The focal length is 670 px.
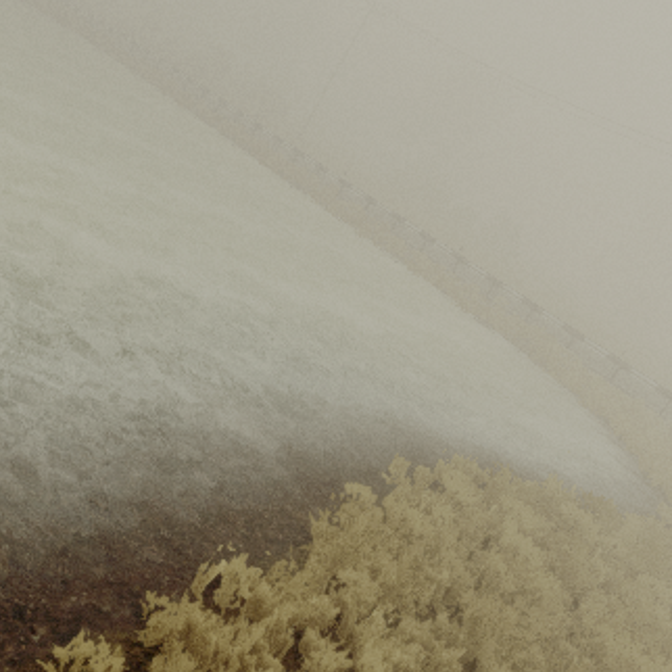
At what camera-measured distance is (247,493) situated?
7.77 m

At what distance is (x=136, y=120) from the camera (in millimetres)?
27636

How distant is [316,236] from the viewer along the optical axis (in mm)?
25371

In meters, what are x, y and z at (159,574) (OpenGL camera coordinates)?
(-1.57, -2.08, -5.96)

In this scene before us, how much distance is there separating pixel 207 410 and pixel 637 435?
1518 centimetres

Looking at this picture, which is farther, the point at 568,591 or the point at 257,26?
the point at 257,26

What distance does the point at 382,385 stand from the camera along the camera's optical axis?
13.7 metres

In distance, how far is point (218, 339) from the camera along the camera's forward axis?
37.4 ft

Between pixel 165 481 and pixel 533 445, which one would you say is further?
pixel 533 445

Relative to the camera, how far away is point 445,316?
24.3 m

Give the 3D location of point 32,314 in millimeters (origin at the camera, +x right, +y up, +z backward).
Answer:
(-4169, 314, -8849)

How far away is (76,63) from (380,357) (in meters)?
27.6

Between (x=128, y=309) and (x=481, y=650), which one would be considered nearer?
(x=481, y=650)

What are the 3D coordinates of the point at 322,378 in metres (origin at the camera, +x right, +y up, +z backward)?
(-0.28, -0.74, -12.25)

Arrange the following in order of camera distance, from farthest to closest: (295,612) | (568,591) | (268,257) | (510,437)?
(268,257) → (510,437) → (568,591) → (295,612)

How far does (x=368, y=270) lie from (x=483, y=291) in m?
7.53

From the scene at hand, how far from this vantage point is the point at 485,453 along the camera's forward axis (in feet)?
43.3

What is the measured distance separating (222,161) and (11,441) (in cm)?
2486

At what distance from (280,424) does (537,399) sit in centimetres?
1197

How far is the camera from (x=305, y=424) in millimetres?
10177

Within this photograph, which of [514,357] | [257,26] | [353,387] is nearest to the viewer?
[353,387]
